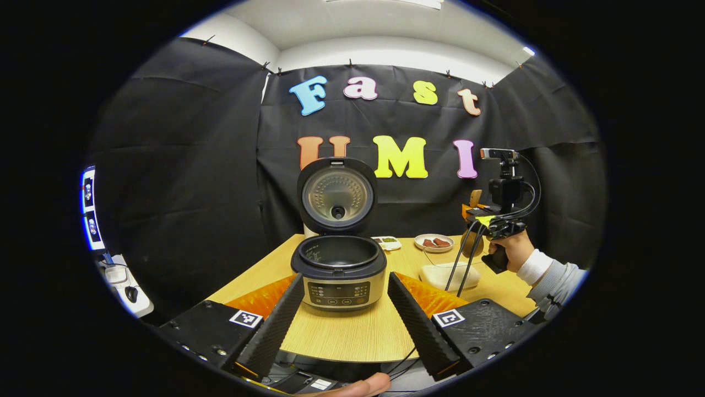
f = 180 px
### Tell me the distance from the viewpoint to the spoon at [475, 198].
The spoon at [475, 198] sits about 30.0 centimetres away.

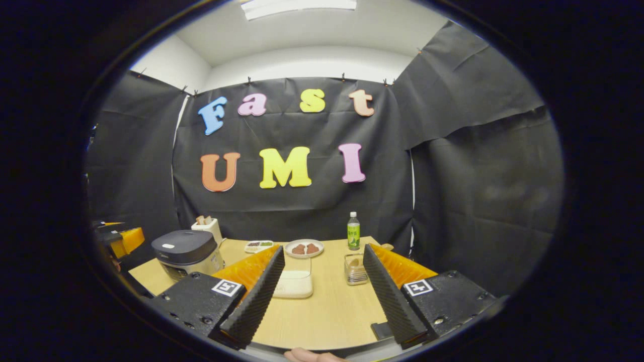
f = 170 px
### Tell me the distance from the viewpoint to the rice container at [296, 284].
The rice container at [296, 284] sits about 37.0 centimetres away.

